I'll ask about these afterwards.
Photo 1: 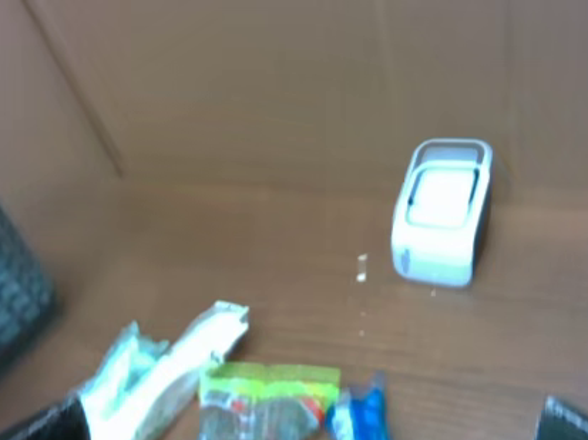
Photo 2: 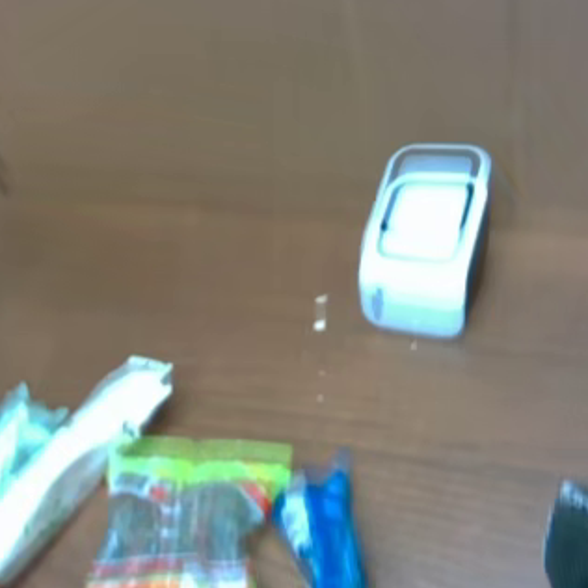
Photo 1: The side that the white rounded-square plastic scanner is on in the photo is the right.
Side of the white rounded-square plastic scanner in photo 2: right.
